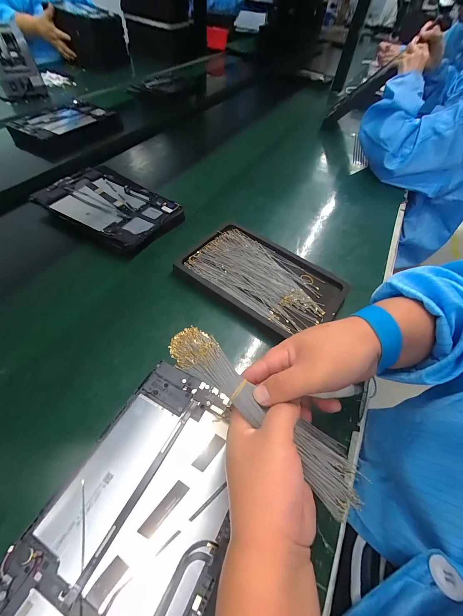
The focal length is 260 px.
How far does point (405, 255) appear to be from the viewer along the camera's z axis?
81.1cm

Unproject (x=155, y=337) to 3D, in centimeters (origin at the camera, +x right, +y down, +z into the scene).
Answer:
(-10.0, 3.9, 33.9)

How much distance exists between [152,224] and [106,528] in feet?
1.365

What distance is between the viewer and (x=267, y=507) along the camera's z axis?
6.22 inches

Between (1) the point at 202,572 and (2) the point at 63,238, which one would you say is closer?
(1) the point at 202,572

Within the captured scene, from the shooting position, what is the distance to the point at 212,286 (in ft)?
1.259

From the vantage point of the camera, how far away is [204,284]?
38.5 centimetres

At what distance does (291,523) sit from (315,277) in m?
0.340

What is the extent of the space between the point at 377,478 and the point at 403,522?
4.5 cm

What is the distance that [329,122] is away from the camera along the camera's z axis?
82.0 cm

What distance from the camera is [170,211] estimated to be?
482mm

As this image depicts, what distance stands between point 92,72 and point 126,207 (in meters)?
1.060

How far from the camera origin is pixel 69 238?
0.463 metres

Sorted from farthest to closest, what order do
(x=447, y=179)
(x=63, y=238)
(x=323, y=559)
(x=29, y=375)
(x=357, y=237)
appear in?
(x=447, y=179) → (x=357, y=237) → (x=63, y=238) → (x=29, y=375) → (x=323, y=559)

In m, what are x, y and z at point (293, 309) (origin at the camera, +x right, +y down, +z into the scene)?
(0.092, 0.002, 0.380)

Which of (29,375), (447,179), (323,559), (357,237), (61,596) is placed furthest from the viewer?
(447,179)

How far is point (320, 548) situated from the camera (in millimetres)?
237

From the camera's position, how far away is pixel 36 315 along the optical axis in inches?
13.85

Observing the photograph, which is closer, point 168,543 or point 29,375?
point 168,543

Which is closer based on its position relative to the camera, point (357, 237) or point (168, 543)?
point (168, 543)

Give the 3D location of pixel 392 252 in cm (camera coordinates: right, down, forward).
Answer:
(31.4, -10.7, 49.9)

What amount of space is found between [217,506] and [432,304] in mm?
250

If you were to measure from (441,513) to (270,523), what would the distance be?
0.123 m
